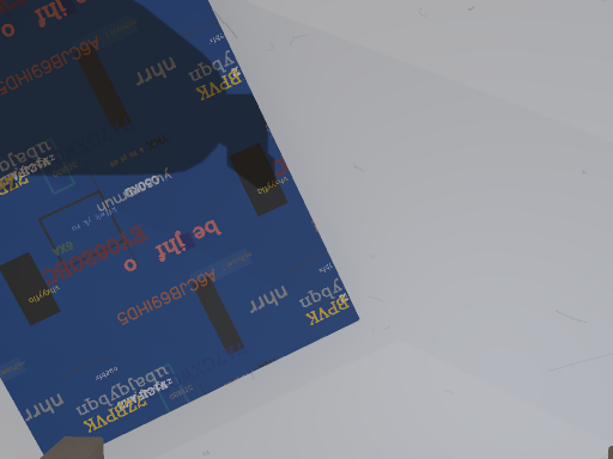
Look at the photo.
Range to the surface at [5, 303] (cm)? Use a full sentence. In camera coordinates, the surface at [5, 303] has a depth of 26.2 centimeters.
Estimate the camera's range to the surface at [52, 56]. I need it in cm. Use a full sentence. The surface at [52, 56] has a depth from the camera of 25.4 centimeters.
How far is the surface at [538, 183] from the surface at [207, 434] (cm)? Use a full sentence. A string stretched from the surface at [538, 183] to the surface at [207, 434] would measure 20.1 centimeters.
How far from the camera would you say the book seen at [143, 219] is (cm)? Use a full sentence. The book seen at [143, 219] is at a depth of 26.3 centimeters.
What depth does the camera see the surface at [207, 434] at (cm)? Use a full sentence. As far as I can tell, the surface at [207, 434] is 29.1 centimeters from the camera.
Depth to the surface at [207, 306], please. I need it in cm. Use a full sentence. The depth of the surface at [207, 306] is 26.8 centimeters.
